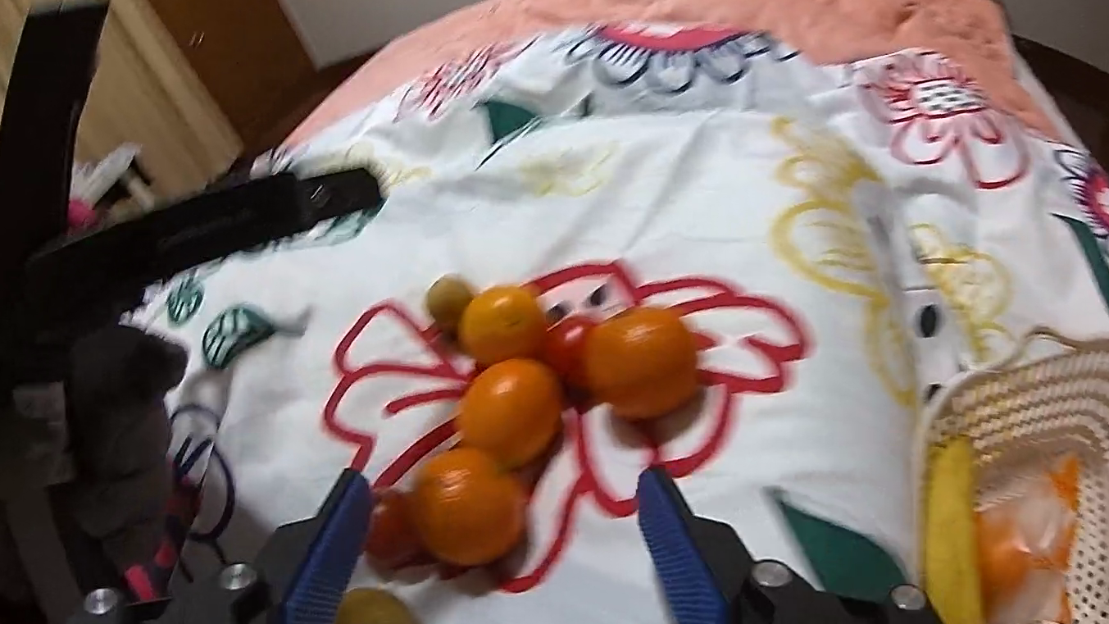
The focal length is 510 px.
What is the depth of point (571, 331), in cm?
19.6
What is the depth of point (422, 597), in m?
0.164
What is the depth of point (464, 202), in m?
0.301
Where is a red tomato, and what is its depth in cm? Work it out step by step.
Position in the image: (565, 338)
Edges: (561, 378), (573, 315)
Apparent span = sqrt((573 - 561)^2 + (378 - 315)^2) = 64 px
Actual span ≈ 2.6 cm
Distance = focal length * actual span / apparent span = 510 * 2.6 / 64 = 20.7 cm
